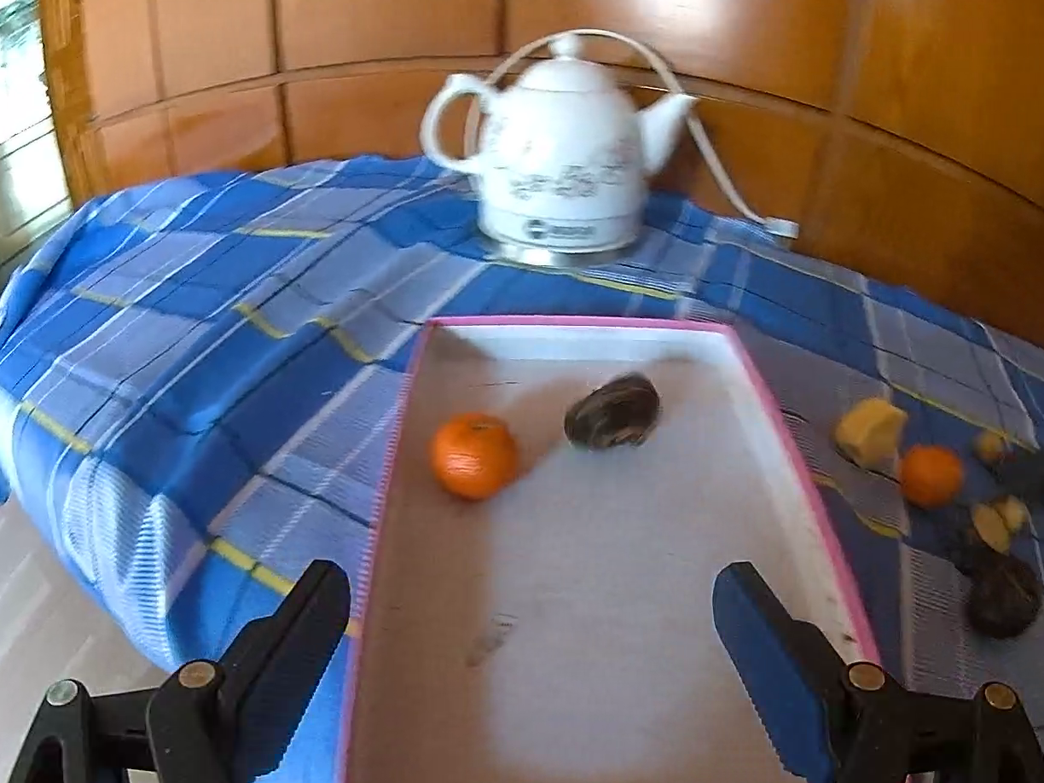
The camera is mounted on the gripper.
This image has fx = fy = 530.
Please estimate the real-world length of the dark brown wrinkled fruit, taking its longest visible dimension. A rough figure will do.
about 5cm

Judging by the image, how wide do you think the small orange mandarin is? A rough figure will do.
about 4cm

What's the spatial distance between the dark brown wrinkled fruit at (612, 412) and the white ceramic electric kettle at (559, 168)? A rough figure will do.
about 23cm

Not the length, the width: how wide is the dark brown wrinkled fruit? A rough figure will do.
about 3cm

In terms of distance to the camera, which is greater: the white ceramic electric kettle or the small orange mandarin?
the white ceramic electric kettle

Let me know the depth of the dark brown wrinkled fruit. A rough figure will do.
about 25cm

